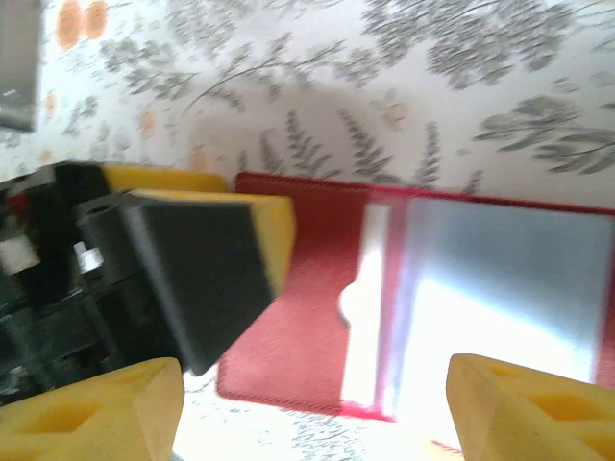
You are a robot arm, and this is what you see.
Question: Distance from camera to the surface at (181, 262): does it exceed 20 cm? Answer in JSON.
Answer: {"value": false}

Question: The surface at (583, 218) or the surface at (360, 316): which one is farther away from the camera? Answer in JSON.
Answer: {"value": "surface at (360, 316)"}

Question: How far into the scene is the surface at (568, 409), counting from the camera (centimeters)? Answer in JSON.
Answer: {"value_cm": 7.1}

